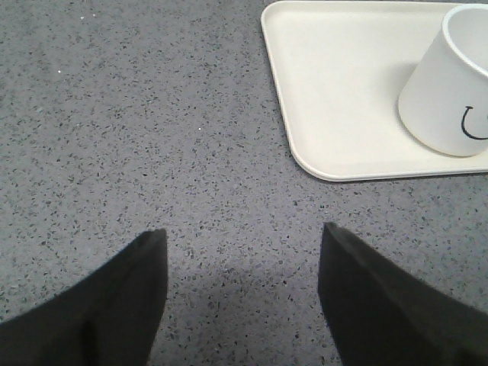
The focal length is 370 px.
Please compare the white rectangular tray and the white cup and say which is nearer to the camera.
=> the white cup
